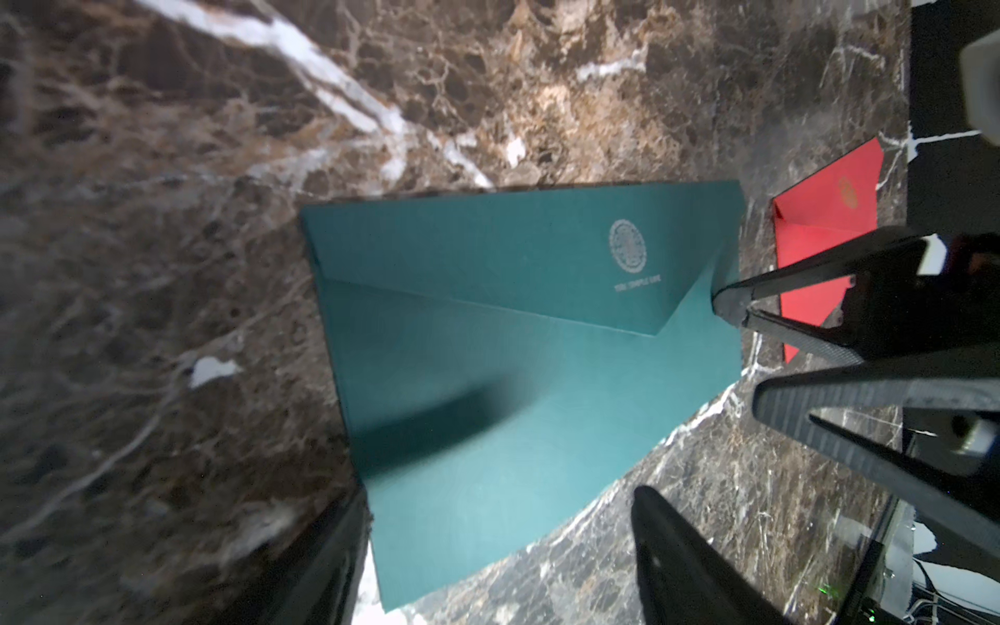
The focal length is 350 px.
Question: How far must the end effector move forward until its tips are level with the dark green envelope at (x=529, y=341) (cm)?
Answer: about 4.1 centimeters

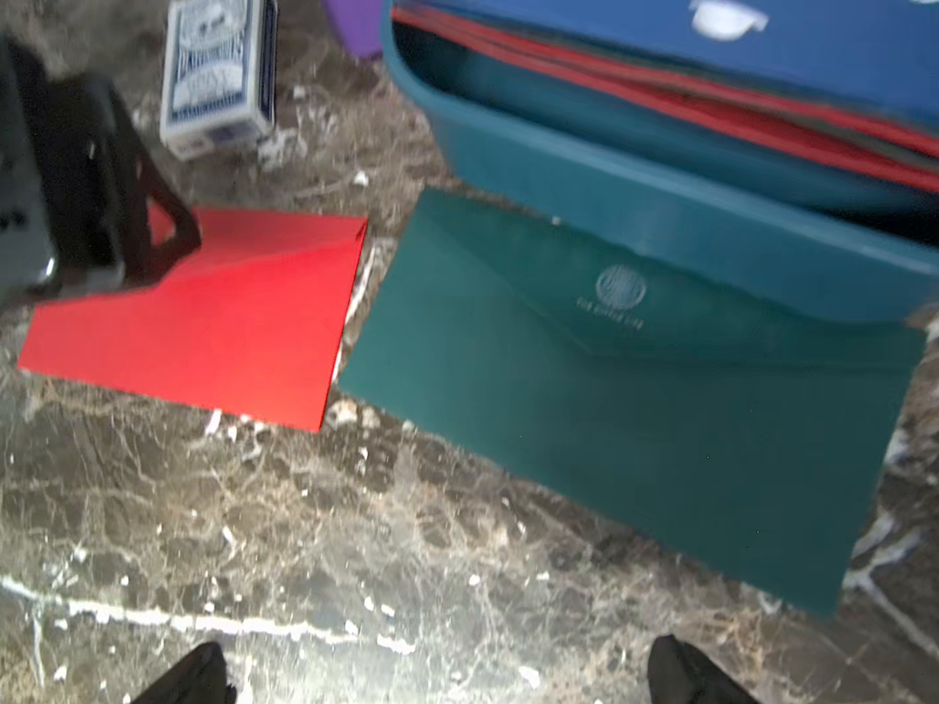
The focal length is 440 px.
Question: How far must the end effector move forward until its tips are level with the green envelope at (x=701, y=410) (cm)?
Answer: about 10.2 centimeters

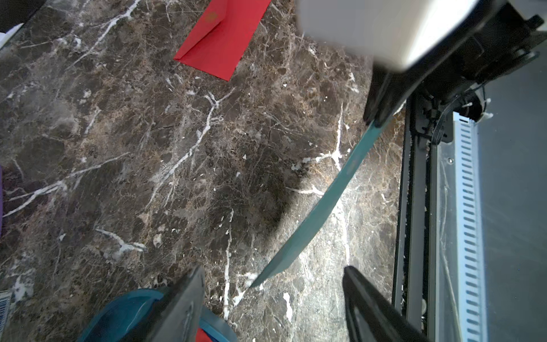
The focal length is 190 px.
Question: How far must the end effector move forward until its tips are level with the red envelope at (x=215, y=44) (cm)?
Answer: about 36.2 centimeters

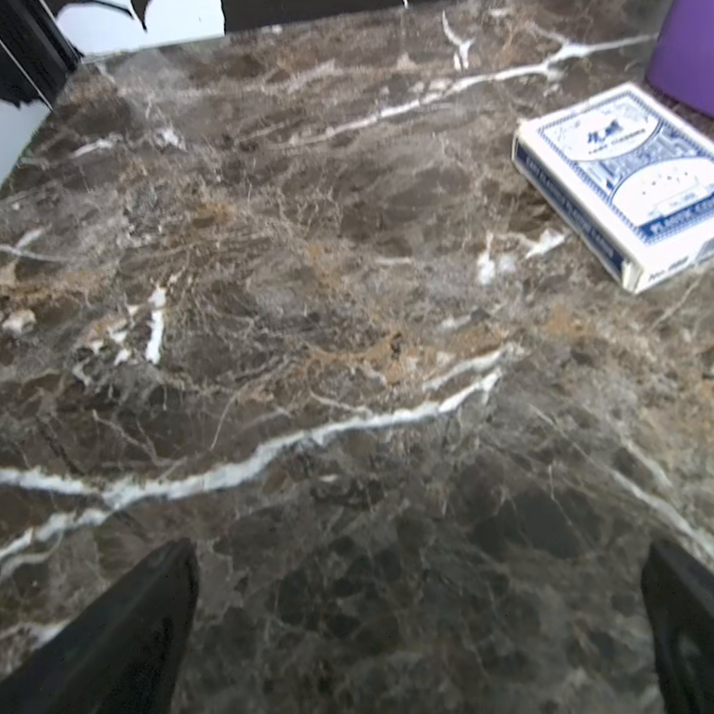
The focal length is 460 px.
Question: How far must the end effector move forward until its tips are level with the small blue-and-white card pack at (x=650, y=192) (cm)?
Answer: about 12.5 centimeters

